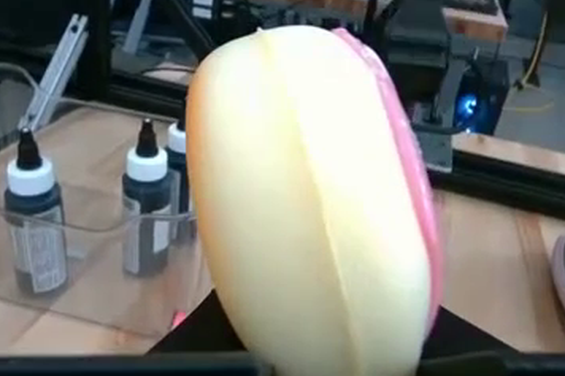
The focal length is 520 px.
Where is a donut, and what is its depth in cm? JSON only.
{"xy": [305, 165], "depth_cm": 6.8}
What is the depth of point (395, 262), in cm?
6.6
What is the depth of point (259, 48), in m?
0.08
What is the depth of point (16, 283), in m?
0.35
